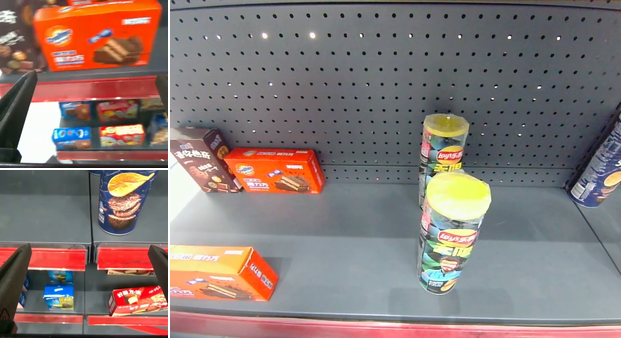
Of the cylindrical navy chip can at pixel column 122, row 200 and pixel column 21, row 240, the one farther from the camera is pixel column 21, row 240.
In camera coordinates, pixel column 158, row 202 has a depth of 12.6 inches.
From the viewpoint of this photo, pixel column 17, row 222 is 11.1 inches away.
